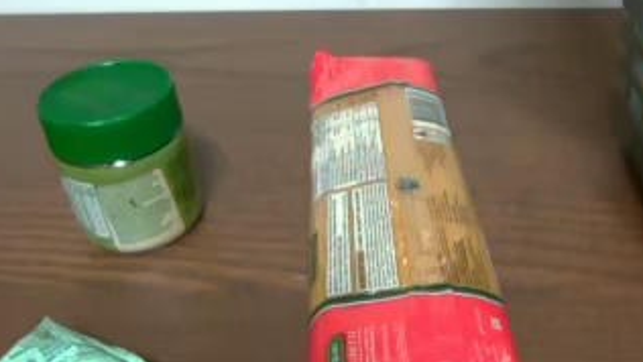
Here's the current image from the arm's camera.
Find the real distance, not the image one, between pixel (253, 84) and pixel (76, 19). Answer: 23.1 centimetres
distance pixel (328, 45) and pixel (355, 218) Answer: 26.5 centimetres
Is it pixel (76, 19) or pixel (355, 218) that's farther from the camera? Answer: pixel (76, 19)
